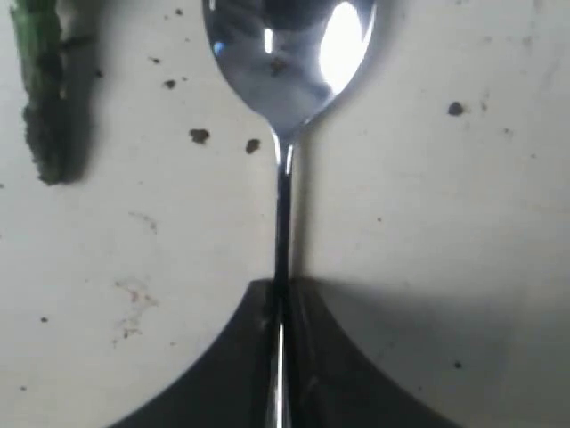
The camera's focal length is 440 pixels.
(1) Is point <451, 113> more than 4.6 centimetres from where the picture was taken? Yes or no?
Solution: yes
